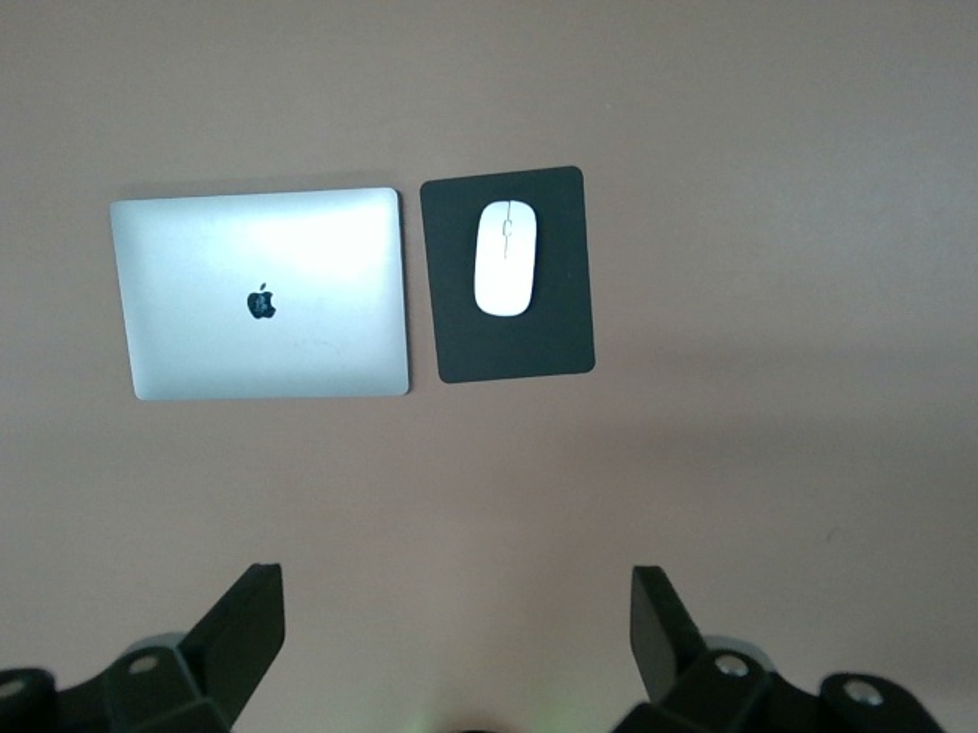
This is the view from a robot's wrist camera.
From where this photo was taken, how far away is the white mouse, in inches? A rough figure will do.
23 inches
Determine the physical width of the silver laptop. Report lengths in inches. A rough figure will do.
8 inches
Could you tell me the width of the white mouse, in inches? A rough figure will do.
2 inches
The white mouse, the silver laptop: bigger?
The silver laptop
